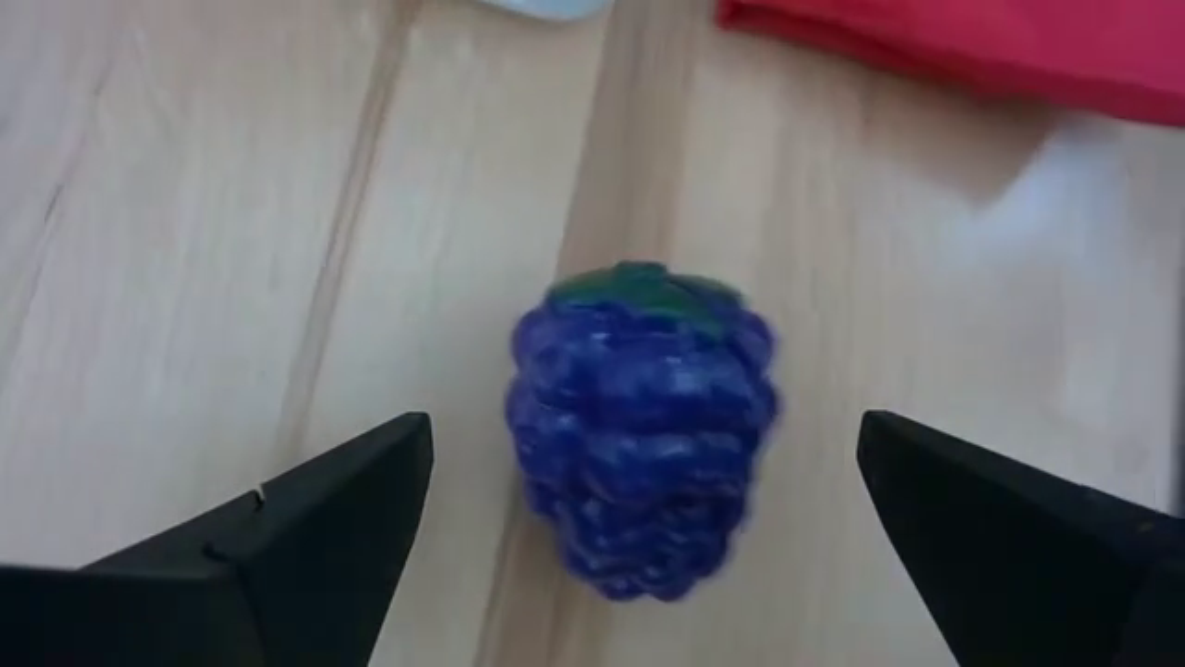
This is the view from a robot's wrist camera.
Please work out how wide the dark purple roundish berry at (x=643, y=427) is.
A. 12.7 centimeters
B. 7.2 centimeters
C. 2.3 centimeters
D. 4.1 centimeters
D
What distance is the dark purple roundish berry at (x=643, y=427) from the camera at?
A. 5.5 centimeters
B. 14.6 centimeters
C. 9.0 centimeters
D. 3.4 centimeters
C
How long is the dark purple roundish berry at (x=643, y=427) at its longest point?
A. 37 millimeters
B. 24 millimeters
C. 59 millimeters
C
